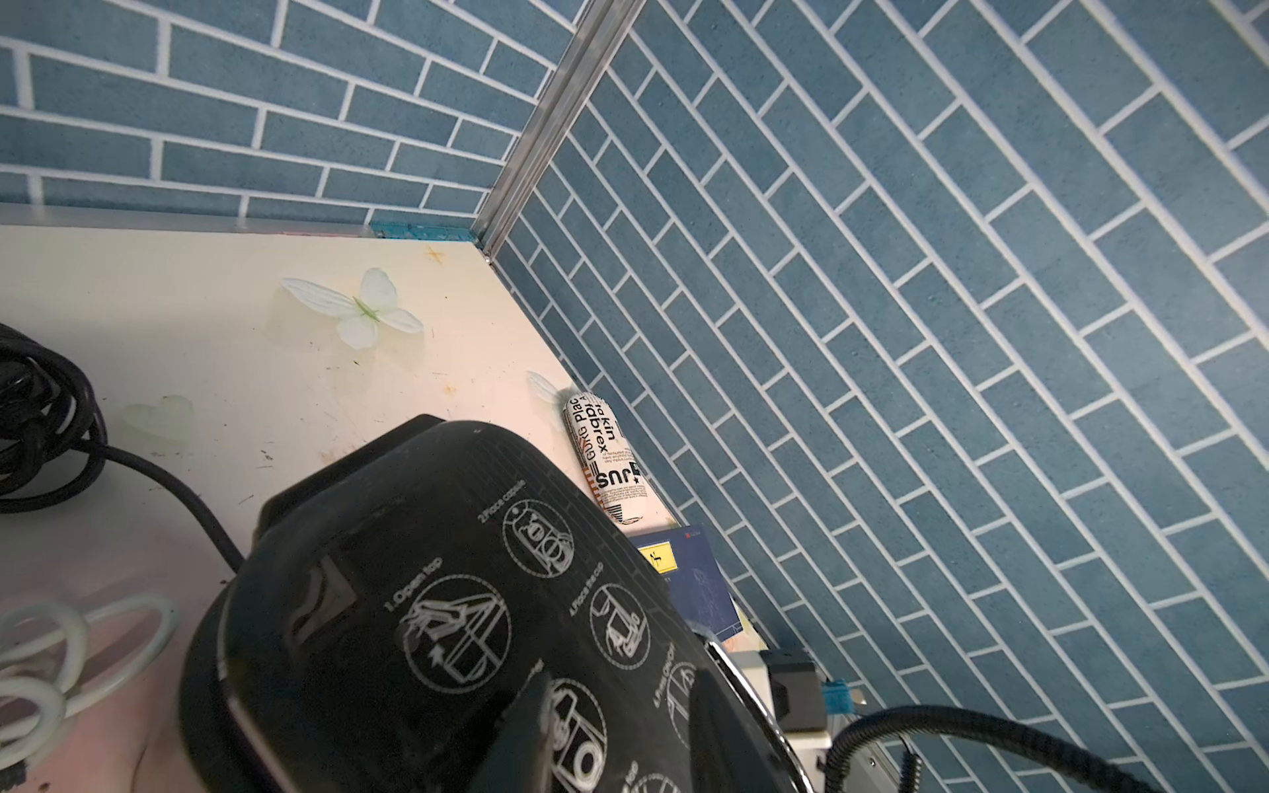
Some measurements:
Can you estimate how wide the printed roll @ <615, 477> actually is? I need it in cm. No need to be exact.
Approximately 6 cm.

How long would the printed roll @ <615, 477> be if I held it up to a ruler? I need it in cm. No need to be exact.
Approximately 15 cm.

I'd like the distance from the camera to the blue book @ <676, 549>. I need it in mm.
Approximately 529 mm.

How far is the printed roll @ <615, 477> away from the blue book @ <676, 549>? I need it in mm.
Approximately 118 mm.

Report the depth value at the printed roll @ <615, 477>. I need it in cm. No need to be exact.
Approximately 49 cm.

